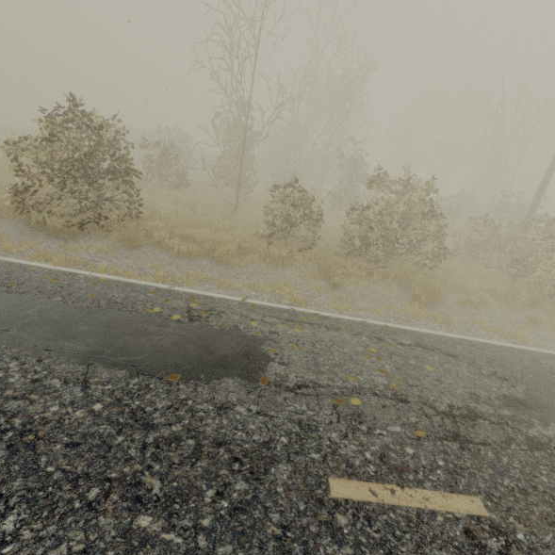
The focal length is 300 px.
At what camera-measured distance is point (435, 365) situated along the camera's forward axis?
201 inches

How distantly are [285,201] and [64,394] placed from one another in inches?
324

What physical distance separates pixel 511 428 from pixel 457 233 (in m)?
11.3

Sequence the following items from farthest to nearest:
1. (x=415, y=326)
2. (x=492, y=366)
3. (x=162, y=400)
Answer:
1. (x=415, y=326)
2. (x=492, y=366)
3. (x=162, y=400)

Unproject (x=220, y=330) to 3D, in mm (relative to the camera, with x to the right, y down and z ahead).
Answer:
(-918, 837, 4815)

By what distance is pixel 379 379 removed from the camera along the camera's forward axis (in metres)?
4.41

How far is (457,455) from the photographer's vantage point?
11.1 feet

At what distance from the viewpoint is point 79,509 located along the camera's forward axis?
2.26 metres

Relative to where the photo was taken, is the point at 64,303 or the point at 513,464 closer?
the point at 513,464

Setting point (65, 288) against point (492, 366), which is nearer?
point (65, 288)

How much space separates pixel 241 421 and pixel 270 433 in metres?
0.33

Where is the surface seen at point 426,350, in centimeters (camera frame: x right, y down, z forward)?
(272, 132, 555)

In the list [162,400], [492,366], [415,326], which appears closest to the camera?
[162,400]

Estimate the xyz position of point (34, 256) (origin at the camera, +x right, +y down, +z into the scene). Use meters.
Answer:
(-5.02, -0.43, 6.18)

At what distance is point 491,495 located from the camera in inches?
119

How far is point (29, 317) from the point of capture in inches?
164

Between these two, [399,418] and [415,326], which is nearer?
[399,418]

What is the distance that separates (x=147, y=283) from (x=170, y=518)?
4.39 metres

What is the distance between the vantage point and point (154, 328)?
451 cm

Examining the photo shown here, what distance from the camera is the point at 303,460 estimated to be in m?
2.97

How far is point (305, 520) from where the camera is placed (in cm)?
249

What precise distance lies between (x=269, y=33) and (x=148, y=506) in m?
14.3

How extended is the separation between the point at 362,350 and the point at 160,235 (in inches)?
248
